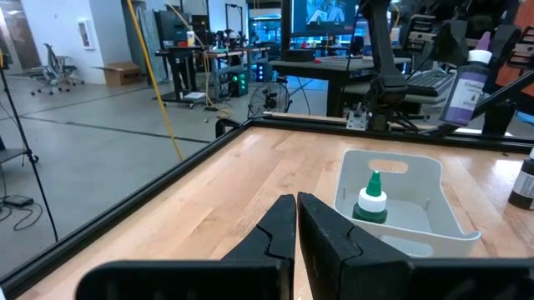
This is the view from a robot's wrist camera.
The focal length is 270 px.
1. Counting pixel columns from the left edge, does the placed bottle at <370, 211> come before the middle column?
No.
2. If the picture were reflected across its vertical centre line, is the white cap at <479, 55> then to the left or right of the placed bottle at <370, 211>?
Left.
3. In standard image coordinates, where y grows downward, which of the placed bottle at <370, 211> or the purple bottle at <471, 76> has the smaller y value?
The purple bottle.
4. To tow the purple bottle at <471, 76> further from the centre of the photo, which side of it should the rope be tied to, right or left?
Right.
